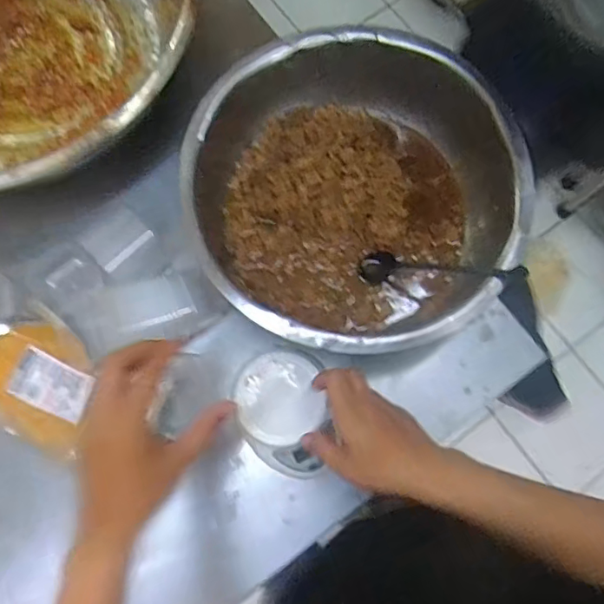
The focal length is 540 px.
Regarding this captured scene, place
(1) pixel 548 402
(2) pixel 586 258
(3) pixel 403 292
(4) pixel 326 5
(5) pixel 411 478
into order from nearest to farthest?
(5) pixel 411 478, (3) pixel 403 292, (1) pixel 548 402, (2) pixel 586 258, (4) pixel 326 5

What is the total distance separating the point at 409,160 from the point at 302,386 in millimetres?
320

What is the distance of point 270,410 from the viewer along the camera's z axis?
2.043ft

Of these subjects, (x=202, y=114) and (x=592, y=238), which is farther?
(x=592, y=238)

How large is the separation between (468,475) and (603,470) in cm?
135.7

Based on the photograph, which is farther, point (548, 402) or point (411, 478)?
point (548, 402)

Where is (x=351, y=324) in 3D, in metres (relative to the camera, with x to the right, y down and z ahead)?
(0.059, 0.027, 0.638)

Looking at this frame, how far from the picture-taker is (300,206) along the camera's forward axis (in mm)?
661

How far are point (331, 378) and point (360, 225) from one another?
0.21m

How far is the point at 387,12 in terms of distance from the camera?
5.879 ft

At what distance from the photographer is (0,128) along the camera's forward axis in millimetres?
727

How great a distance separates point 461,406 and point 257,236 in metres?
0.33

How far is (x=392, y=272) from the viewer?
67.4 centimetres

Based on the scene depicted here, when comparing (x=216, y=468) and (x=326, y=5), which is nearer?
(x=216, y=468)

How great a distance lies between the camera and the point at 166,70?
0.60m

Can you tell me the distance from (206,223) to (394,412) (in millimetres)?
324

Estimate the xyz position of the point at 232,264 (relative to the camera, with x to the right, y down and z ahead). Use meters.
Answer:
(-0.085, -0.046, 0.652)

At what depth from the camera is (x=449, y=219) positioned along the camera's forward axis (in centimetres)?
67.9

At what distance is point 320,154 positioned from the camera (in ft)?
2.14

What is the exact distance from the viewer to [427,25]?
5.581 feet

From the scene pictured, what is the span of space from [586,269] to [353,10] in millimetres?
1194

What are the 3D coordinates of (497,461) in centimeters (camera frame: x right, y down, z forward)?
(51.4, 41.8, 140.4)

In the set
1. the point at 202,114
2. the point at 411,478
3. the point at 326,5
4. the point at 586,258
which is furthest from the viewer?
the point at 326,5
